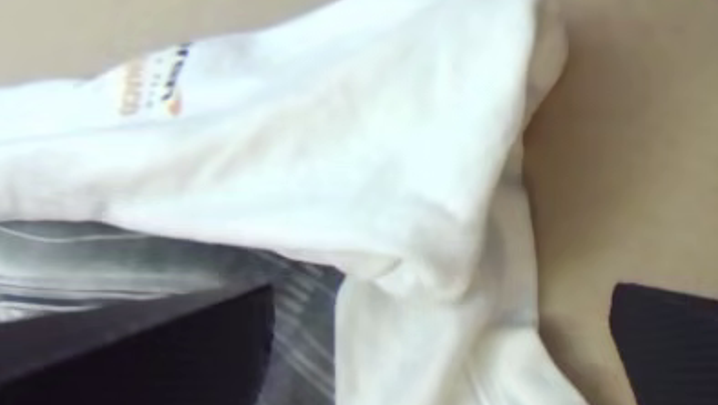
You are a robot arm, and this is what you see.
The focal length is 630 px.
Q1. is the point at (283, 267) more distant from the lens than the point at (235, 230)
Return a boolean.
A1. true

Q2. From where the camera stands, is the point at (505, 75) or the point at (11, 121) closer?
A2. the point at (505, 75)

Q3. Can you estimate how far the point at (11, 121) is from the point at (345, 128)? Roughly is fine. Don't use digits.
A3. twenty-two centimetres

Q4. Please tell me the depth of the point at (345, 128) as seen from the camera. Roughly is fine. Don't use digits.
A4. twenty-one centimetres

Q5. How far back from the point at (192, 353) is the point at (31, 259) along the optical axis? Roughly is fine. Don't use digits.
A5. twenty-two centimetres

